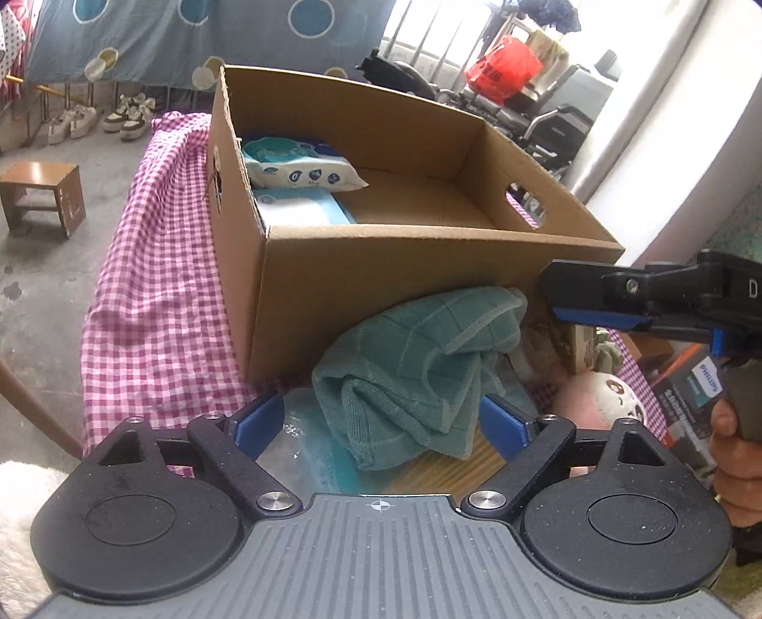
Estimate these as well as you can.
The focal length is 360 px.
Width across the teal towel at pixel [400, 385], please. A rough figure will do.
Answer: around 8 centimeters
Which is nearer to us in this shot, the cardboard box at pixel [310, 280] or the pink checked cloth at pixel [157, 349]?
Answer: the cardboard box
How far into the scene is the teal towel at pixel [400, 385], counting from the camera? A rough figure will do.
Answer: around 18 centimeters
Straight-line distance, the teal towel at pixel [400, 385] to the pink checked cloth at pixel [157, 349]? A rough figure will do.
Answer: around 15 centimeters
